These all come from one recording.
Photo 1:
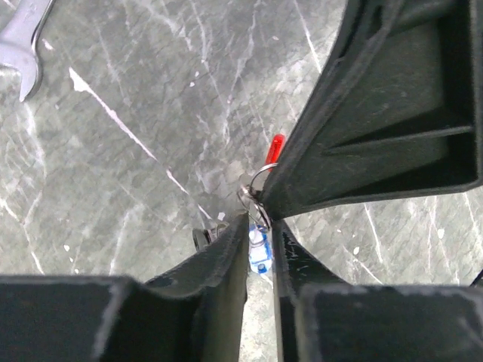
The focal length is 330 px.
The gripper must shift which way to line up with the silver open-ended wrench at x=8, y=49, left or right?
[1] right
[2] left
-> 2
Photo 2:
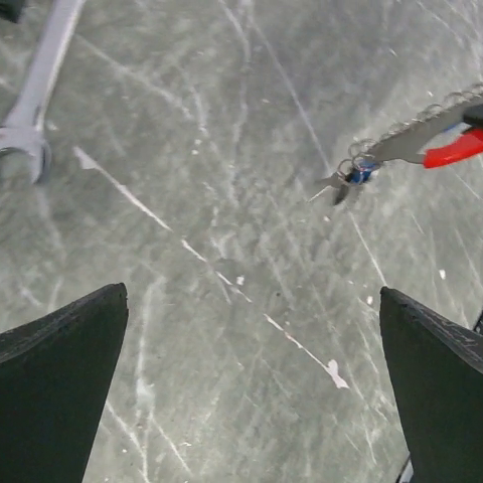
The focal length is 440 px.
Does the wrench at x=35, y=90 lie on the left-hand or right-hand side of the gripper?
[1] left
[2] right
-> 1
